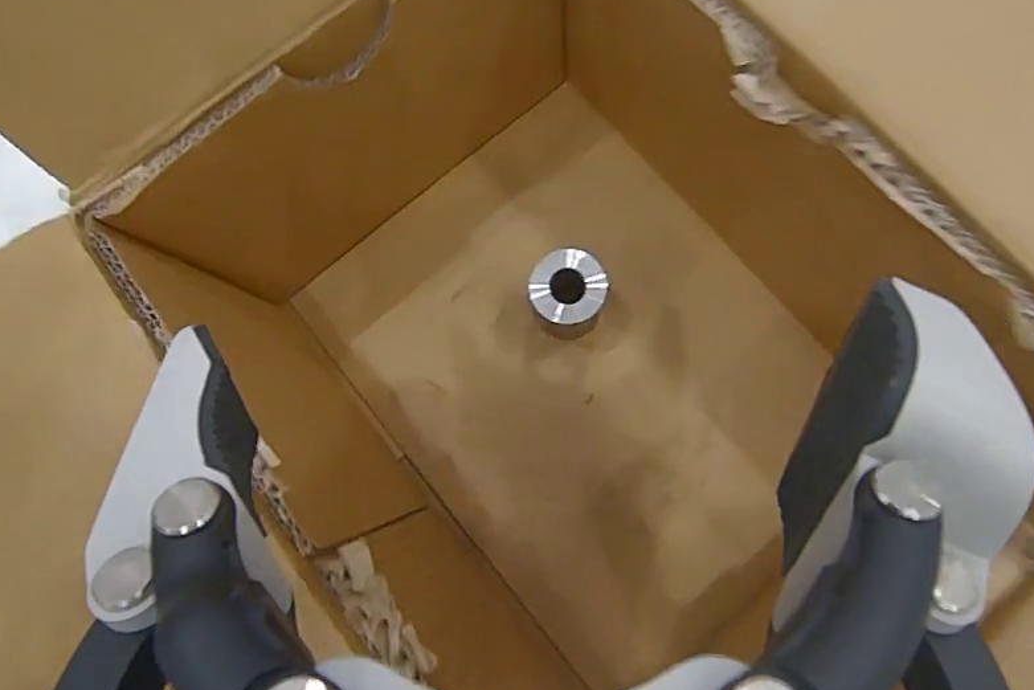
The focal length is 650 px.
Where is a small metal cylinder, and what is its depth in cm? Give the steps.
Position in the image: (565, 288)
Endpoints: (538, 321), (598, 261)
Apparent span = √((598 - 538)² + (321 - 261)²) = 85 px
True span ≈ 4.1 cm
Distance = focal length × true span / apparent span = 650 × 4.1 / 85 = 31.4 cm
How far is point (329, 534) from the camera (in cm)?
21.7
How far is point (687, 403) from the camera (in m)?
0.35
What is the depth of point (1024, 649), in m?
0.18
